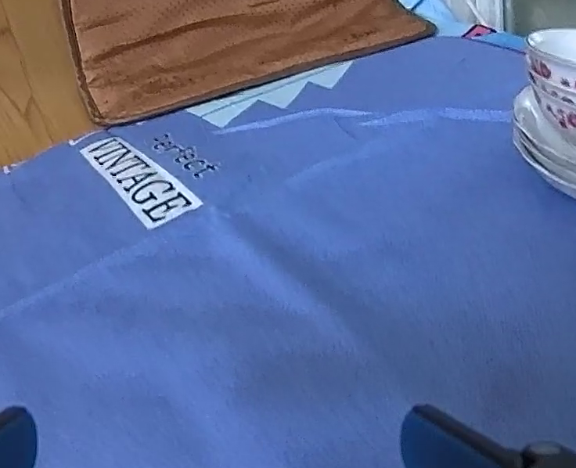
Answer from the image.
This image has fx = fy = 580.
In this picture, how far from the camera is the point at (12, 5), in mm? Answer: Approx. 478 mm.
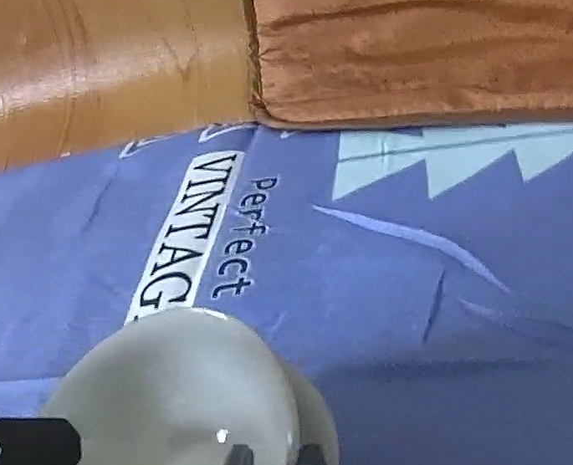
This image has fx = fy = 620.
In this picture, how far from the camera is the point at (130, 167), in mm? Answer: Approx. 435 mm.
